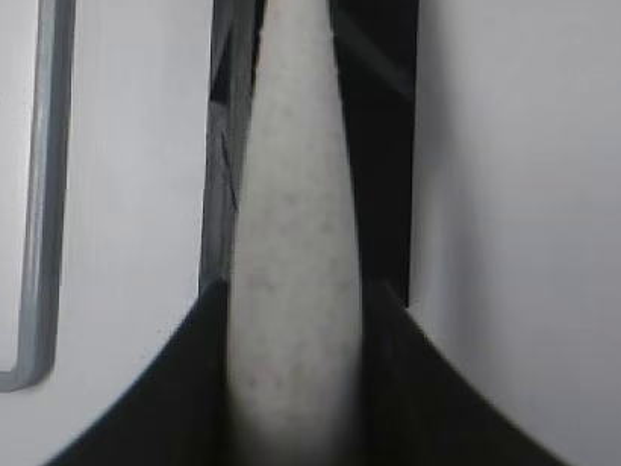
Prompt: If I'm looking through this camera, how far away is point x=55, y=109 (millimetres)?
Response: 283 mm.

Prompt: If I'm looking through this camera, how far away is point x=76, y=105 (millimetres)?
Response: 287 mm.

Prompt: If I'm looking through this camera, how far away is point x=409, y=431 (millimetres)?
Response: 79 mm.

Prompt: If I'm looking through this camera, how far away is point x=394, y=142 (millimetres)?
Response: 275 mm.

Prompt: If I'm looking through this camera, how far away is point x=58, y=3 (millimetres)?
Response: 281 mm.

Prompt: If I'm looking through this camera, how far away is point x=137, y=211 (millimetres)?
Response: 286 mm.

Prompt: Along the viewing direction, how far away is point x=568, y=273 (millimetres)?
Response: 276 mm.

